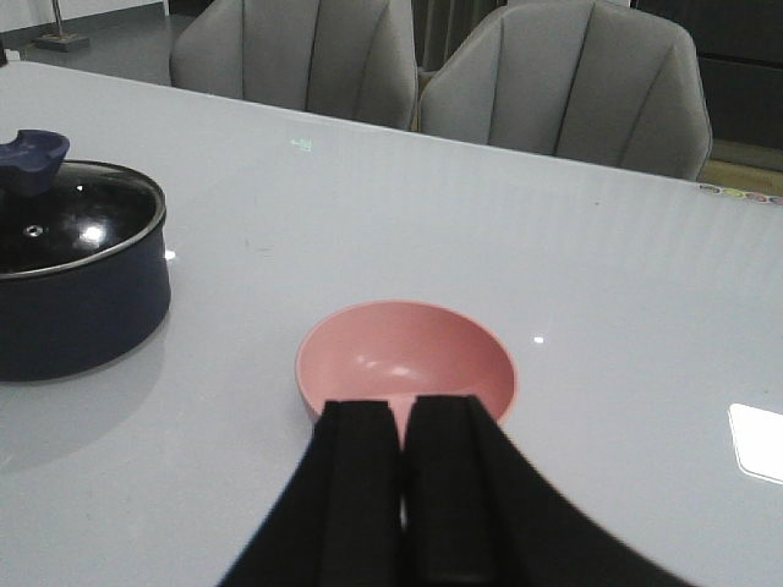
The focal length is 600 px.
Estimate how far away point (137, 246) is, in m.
0.41
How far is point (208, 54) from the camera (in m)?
1.14
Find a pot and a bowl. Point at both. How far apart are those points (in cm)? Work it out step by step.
Pot: at (86, 292), depth ~ 38.8 cm
Bowl: at (395, 351), depth ~ 42.6 cm
Offset in the image plane ~ 20.3 cm
Depth offset = 42.6 - 38.8 = 3.8 cm
Straight-line distance = sqrt(offset in the image plane**2 + depth offset**2) = sqrt(20.3**2 + 3.8**2) = 20.7 cm
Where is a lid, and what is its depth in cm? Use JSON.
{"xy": [99, 208], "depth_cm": 43.0}
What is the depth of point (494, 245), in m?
0.62
